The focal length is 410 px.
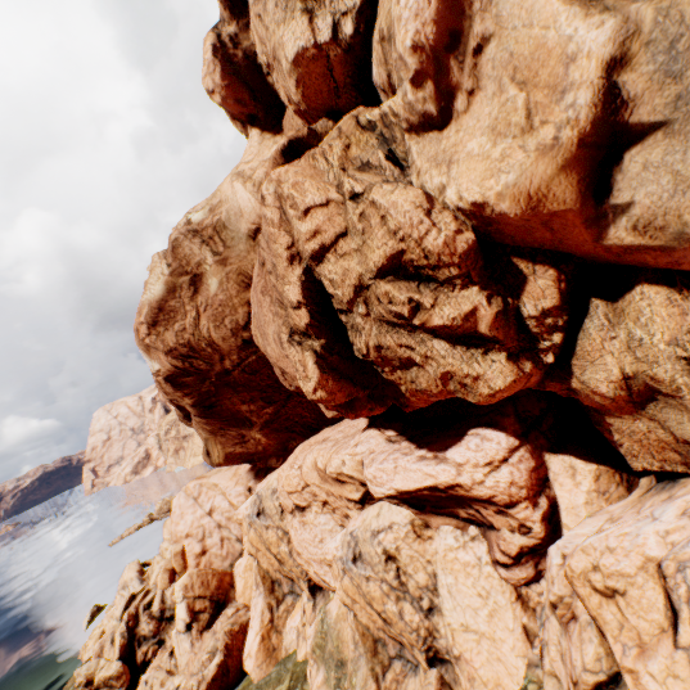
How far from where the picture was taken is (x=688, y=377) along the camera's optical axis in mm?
8058

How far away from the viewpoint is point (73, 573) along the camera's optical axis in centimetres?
6110

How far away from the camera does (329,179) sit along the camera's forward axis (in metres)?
10.6

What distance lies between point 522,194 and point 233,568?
114 feet

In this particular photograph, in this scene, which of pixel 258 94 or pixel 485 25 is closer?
pixel 485 25

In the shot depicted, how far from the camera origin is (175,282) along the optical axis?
21.3m

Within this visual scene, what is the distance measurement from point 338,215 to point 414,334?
3487mm

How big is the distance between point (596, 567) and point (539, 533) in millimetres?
4673

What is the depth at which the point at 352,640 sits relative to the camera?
1822 centimetres

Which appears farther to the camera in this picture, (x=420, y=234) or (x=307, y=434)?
(x=307, y=434)

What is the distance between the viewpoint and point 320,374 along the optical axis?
38.5 ft

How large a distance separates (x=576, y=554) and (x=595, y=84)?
897cm

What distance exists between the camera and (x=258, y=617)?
2604 centimetres

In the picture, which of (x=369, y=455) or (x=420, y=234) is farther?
(x=369, y=455)

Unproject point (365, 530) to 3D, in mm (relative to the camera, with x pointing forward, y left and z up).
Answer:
(17280, -833, -7777)

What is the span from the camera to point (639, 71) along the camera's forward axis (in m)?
5.93

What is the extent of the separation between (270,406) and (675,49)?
22319 millimetres

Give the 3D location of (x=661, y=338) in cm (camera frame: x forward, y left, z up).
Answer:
(827, -619, 13)

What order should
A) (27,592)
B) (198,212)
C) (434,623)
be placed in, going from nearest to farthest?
(434,623)
(198,212)
(27,592)

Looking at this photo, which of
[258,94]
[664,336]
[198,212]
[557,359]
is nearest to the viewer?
[664,336]

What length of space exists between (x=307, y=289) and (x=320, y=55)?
7.14 m

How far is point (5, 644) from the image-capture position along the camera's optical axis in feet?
151

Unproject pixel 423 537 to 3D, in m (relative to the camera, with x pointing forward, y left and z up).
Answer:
(16.49, -3.10, -7.70)
